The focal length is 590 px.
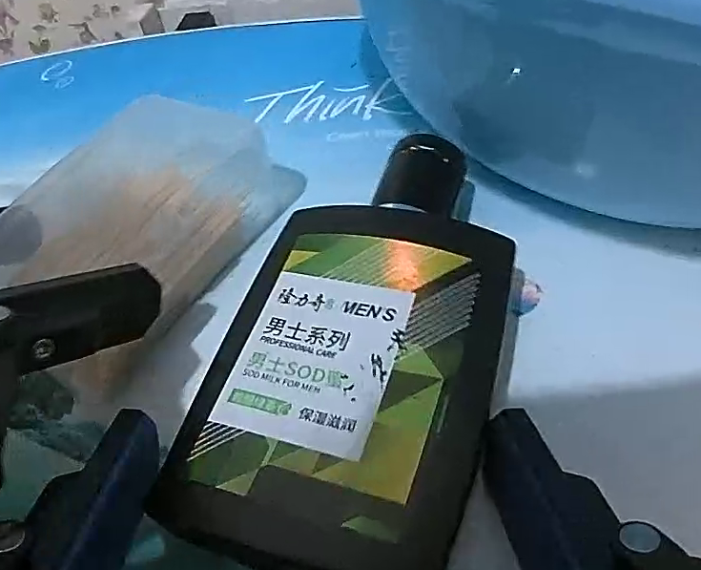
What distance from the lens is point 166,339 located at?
15.5 centimetres

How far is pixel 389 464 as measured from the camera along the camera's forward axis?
4.11 inches

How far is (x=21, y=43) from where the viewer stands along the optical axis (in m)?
0.841

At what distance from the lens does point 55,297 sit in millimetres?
109

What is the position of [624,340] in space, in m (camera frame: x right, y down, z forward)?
(0.070, 0.014, 0.138)

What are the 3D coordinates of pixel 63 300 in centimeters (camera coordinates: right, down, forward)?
(-5.9, 0.3, 11.0)

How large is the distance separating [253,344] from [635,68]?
98 mm

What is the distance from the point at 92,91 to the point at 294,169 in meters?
0.136

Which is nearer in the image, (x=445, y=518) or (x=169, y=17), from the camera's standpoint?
(x=445, y=518)

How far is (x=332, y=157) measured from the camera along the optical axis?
19.5 centimetres

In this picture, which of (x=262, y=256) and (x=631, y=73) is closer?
(x=631, y=73)

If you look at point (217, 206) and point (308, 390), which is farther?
point (217, 206)

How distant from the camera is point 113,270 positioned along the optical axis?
0.124m

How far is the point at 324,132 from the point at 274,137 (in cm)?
1.9

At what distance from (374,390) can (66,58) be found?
0.287m

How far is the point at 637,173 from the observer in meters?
0.133

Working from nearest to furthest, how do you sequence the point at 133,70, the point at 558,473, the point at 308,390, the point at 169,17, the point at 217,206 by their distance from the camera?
the point at 558,473
the point at 308,390
the point at 217,206
the point at 133,70
the point at 169,17

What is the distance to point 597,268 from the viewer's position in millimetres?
152

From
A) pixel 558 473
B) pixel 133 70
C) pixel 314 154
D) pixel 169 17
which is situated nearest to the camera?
pixel 558 473

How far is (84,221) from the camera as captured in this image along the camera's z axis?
150mm

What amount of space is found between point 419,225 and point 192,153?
0.069 meters

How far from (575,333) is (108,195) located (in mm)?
132

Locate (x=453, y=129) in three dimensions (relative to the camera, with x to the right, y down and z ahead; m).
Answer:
(0.030, -0.045, 0.165)
